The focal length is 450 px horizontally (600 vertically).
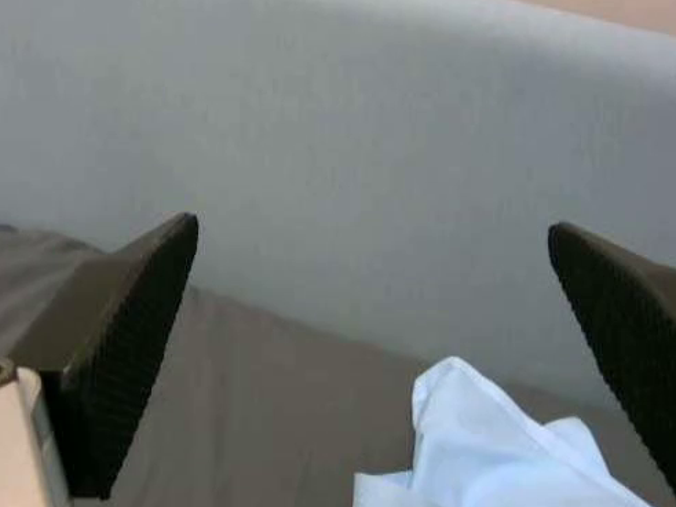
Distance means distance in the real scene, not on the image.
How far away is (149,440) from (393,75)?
1.157ft

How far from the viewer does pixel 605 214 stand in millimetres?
448

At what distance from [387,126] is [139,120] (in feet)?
1.002

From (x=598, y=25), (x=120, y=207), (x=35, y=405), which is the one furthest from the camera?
(x=120, y=207)

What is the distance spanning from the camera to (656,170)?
42.3cm

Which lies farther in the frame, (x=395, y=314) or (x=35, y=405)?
(x=395, y=314)

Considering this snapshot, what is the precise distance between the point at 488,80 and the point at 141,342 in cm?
41.2

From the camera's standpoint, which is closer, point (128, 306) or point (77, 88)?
point (128, 306)

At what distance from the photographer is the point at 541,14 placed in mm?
414

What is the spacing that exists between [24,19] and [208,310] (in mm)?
350

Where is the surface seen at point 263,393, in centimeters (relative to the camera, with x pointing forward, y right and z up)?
(47.2, -7.8, -10.9)

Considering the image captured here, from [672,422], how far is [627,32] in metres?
0.415

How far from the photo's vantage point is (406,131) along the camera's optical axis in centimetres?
47.0

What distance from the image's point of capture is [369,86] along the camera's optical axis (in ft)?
1.524

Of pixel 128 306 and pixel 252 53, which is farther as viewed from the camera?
pixel 252 53

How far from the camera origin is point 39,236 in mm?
610

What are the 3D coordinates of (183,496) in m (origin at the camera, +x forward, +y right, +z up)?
(0.381, -0.130, -0.154)

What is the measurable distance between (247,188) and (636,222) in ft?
1.371

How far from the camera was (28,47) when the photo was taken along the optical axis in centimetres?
54.7

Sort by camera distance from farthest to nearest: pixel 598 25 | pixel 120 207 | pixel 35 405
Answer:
pixel 120 207 → pixel 598 25 → pixel 35 405

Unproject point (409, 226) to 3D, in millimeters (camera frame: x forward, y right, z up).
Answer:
(505, 80, 23)

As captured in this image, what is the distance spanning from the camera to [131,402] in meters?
0.092

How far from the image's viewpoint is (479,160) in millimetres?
461
